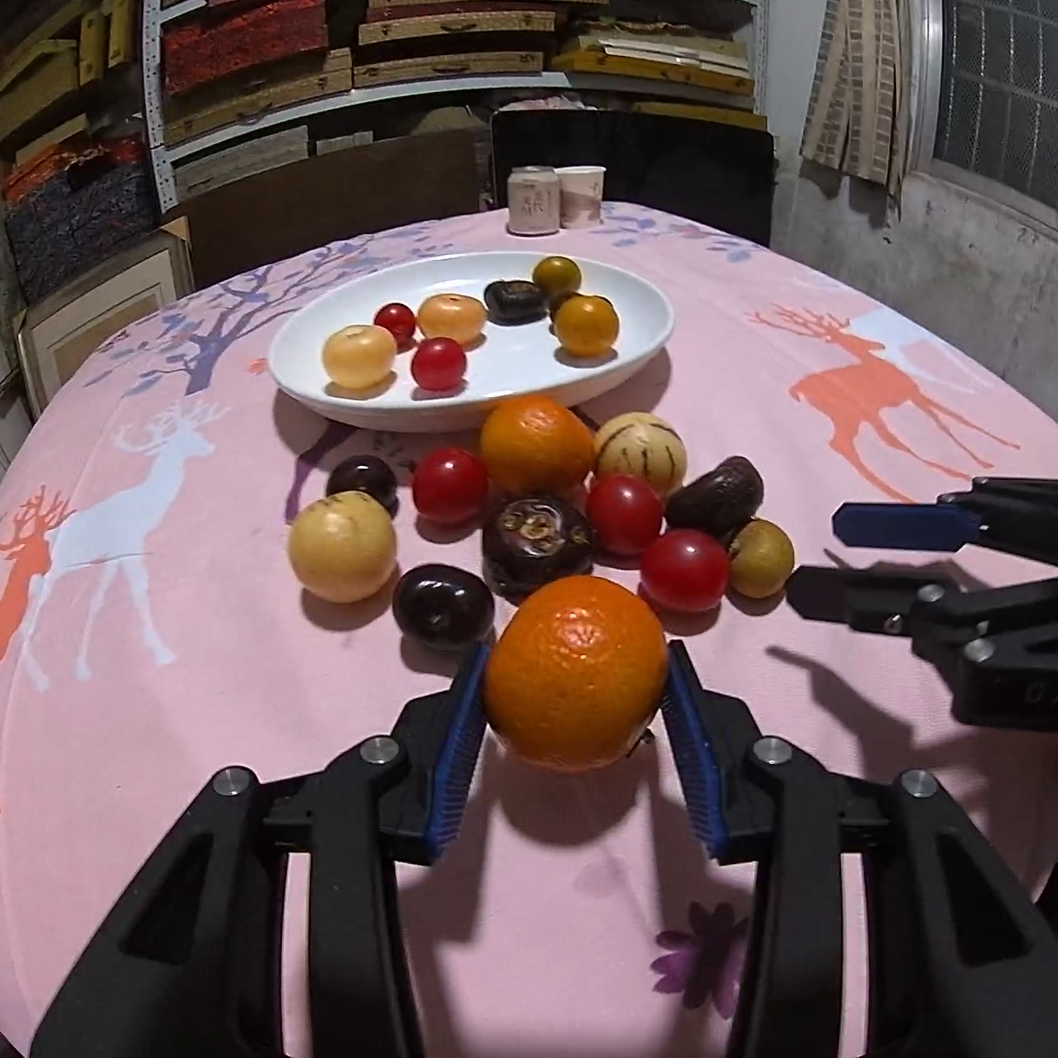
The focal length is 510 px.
If a radar at the camera scanned the scene, which of the large orange at (x=579, y=666) or the paper cup at (x=583, y=183) would give the longer echo delay?
Answer: the paper cup
Scanning upward from the bottom edge of the image, which of the paper cup at (x=583, y=183) or the large orange at (x=579, y=666) do you hit first?
Answer: the large orange
